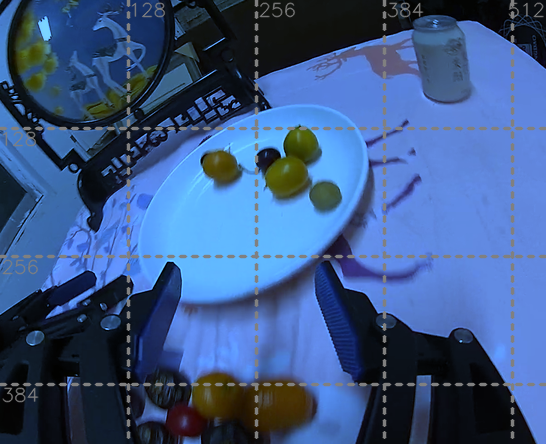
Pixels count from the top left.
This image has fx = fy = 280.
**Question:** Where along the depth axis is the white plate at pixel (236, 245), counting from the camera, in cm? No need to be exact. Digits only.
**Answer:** 26

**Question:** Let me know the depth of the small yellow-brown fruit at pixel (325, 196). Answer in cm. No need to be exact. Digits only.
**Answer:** 22

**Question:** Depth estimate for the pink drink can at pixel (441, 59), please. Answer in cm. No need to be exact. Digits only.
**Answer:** 22

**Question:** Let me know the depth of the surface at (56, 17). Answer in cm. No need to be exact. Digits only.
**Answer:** 25

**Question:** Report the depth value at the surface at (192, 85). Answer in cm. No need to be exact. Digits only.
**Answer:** 40

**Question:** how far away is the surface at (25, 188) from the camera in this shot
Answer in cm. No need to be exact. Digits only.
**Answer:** 98

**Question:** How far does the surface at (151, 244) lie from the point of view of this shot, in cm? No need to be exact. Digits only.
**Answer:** 29

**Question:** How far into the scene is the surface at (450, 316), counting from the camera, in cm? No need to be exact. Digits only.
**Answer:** 15

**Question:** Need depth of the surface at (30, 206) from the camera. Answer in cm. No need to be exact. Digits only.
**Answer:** 101

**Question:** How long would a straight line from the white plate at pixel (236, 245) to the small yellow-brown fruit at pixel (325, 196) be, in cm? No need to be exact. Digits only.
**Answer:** 10

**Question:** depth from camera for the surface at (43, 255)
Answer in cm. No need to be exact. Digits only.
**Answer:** 97

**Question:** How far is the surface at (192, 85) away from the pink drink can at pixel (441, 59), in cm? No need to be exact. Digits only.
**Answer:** 36

